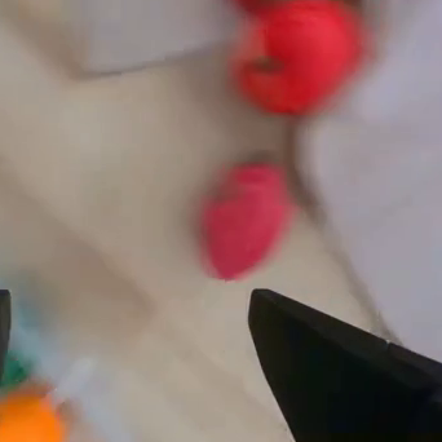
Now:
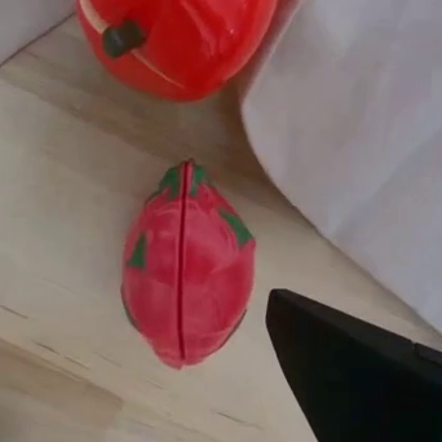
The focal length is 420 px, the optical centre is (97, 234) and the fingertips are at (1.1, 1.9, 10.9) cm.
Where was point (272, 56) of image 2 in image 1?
[334, 115]
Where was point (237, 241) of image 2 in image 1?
[274, 210]
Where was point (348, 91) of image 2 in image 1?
[371, 149]
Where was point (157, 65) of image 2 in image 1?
[279, 84]
